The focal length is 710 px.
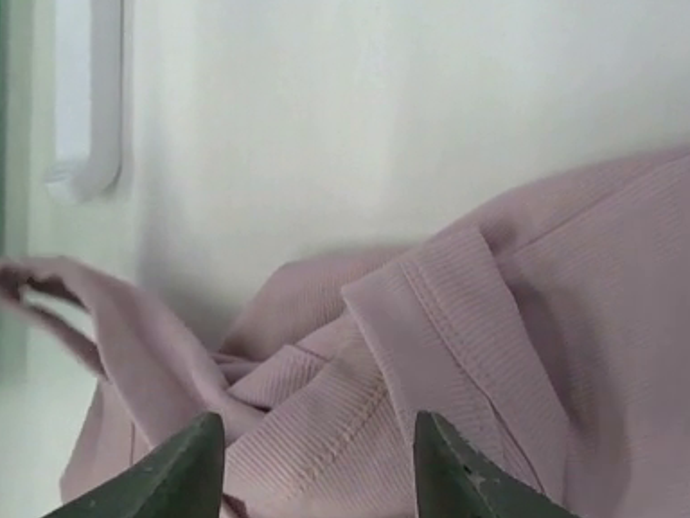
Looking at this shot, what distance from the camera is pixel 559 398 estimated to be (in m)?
0.19

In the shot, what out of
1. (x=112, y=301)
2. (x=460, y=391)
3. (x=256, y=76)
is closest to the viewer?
(x=460, y=391)

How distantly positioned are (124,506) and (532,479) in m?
0.12

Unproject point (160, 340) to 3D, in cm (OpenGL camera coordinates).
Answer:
(-6.7, -3.0, -25.3)

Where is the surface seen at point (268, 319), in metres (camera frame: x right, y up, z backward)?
(-0.029, -0.023, -0.269)

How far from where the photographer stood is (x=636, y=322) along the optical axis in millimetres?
178

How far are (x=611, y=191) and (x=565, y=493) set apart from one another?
82 mm

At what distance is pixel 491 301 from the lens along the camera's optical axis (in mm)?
189

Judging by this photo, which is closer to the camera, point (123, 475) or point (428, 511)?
point (123, 475)

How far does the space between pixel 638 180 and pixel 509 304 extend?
0.05m

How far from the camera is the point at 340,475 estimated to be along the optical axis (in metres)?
0.19

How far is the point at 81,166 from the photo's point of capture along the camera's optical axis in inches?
13.86

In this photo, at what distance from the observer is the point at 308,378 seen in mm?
224

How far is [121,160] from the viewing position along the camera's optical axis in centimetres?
36.6

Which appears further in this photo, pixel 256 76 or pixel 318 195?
pixel 256 76

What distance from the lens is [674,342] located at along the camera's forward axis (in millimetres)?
170

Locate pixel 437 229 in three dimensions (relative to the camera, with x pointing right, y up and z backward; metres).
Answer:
(0.033, 0.010, -0.252)

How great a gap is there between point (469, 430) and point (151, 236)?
224 millimetres

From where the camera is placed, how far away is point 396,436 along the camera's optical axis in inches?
7.45

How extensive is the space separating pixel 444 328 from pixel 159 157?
0.692 feet

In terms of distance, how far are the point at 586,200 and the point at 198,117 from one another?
0.644 ft

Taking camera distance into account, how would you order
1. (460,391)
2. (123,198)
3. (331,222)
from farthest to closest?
1. (123,198)
2. (331,222)
3. (460,391)

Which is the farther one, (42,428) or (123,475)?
(42,428)
